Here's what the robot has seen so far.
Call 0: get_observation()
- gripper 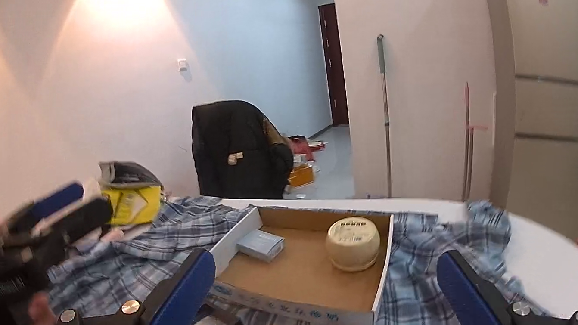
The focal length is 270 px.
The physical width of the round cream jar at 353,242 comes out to 73mm.
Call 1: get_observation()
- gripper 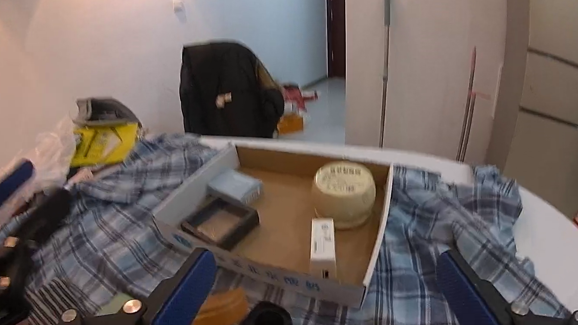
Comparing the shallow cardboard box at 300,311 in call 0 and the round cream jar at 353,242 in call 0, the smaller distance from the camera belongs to the shallow cardboard box.
